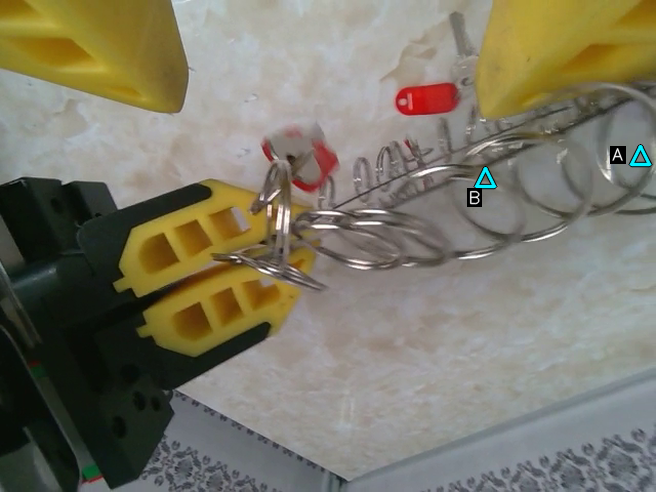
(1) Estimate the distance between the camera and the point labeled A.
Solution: Around 310 millimetres.
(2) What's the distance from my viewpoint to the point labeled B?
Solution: The camera is 333 millimetres from the point labeled B.
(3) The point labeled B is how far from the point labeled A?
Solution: It comes to 116 millimetres.
